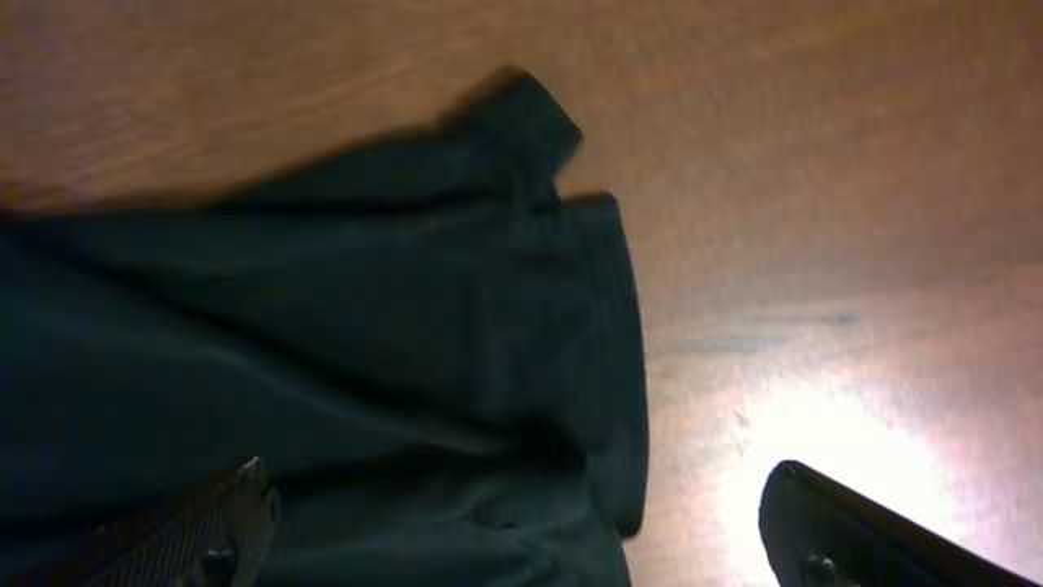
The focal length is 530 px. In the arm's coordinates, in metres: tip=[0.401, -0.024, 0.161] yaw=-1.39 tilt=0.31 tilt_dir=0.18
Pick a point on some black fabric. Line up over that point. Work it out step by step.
Black fabric: at (364, 325)
Going straight down, the gripper lands at: (518, 322)
Error right in the image ≈ -0.078 m
Error up in the image ≈ -0.002 m
Image right, in the arm's axes = (cos(yaw), sin(yaw)) = (cos(-1.39), sin(-1.39)) = (0.180, -0.984)
Image up, in the arm's axes = (-sin(yaw), cos(yaw)) = (0.984, 0.180)
Move = error right * image right + error up * image up = -0.078 * (0.180, -0.984) + (-0.002) * (0.984, 0.180) = (-0.016, 0.076) m
New position = tip + move = (0.401, -0.024) + (-0.016, 0.076) = (0.385, 0.052) m
Length of the move = sqrt((-0.016)^2 + 0.076^2) = 0.078 m
Lined up already (within 0.02 m)? 0.078 >= 0.02, so no
